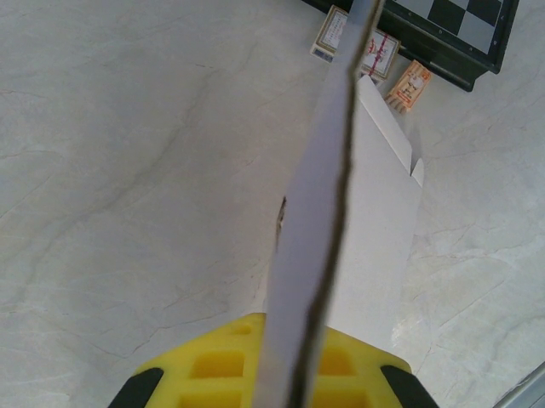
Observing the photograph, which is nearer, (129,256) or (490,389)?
(129,256)

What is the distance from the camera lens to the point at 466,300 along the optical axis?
1.148ft

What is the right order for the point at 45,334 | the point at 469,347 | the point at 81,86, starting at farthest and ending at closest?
the point at 469,347
the point at 81,86
the point at 45,334

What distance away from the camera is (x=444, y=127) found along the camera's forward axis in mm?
389

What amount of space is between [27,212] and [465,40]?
47.5 centimetres

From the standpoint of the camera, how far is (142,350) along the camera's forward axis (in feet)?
0.923

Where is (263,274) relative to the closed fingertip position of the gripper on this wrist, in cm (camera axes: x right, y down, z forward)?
(-0.5, 3.0, 22.1)

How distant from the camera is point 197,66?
34.3 centimetres

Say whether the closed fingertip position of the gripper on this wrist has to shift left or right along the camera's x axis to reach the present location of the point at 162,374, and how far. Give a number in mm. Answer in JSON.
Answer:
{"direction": "left", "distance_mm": 20}

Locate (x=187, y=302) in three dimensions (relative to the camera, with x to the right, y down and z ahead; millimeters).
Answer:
(-71, 86, 296)

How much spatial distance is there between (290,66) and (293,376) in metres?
0.356

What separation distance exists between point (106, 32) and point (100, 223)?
0.632 ft

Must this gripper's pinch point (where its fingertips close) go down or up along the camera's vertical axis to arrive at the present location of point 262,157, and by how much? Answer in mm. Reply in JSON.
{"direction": "up", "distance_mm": 83}

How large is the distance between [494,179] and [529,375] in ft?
0.696

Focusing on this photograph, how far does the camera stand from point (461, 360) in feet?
1.100

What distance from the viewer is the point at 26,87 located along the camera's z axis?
1.001 ft

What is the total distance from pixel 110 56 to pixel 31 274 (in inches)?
8.49

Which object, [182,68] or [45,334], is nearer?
[45,334]

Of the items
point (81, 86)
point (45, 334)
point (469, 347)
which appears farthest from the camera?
point (469, 347)

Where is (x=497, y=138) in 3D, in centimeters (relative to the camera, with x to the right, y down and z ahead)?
(27.9, -8.1, 40.2)

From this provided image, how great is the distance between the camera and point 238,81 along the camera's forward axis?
1.146 ft

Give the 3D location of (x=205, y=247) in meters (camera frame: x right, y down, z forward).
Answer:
(-0.057, 0.039, 0.309)

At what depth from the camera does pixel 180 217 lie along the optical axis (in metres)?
0.310

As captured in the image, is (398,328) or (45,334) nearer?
(45,334)

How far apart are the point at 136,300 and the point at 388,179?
0.902 feet

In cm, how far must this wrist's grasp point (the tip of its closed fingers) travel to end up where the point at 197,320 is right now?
22.2

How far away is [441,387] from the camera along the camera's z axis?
0.326 metres
